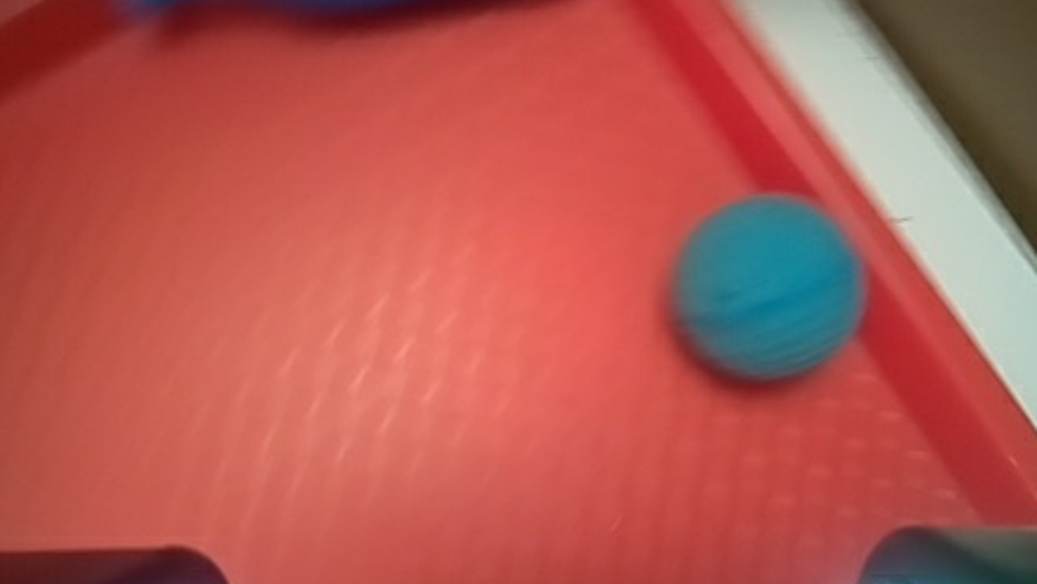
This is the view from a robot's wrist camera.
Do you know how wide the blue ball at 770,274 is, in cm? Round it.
Roughly 4 cm.
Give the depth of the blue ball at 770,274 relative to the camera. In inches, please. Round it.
Roughly 6 in.
